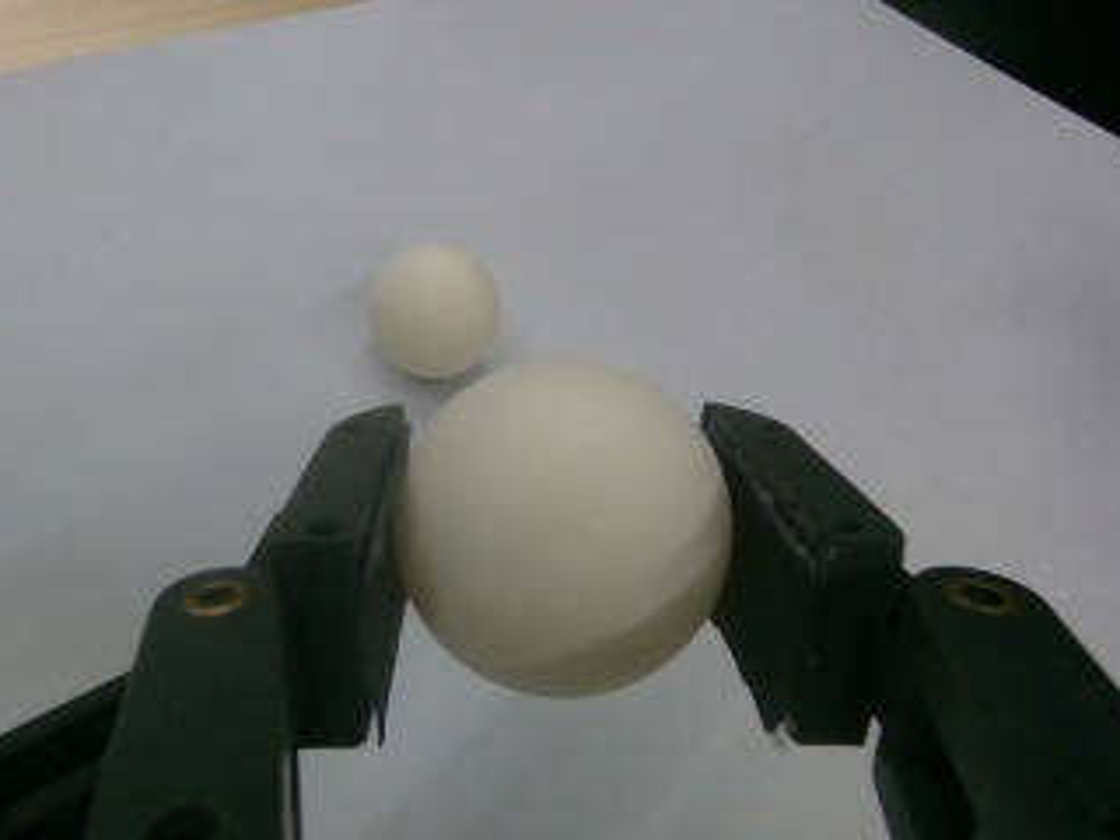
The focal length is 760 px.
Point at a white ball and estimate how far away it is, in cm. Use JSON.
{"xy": [435, 292], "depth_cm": 21.3}
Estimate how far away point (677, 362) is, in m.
0.26
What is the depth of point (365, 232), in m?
0.27
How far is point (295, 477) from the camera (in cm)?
21.0
